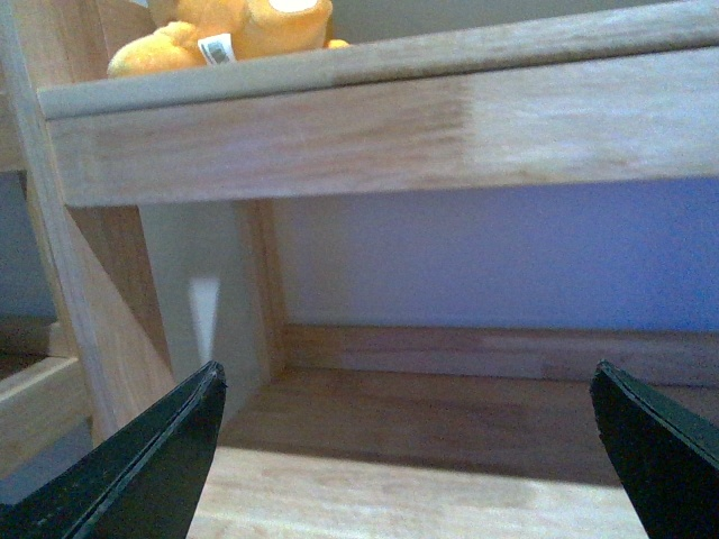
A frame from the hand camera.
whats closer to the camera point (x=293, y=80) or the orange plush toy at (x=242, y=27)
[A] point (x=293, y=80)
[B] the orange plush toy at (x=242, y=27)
[A]
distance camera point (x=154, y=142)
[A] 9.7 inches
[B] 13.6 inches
[A]
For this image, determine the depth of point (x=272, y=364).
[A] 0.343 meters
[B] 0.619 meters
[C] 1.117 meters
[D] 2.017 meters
[B]
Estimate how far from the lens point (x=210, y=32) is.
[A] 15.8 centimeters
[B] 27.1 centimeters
[B]
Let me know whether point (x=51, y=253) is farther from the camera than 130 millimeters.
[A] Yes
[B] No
[A]
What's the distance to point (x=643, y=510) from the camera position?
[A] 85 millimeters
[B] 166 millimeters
[A]
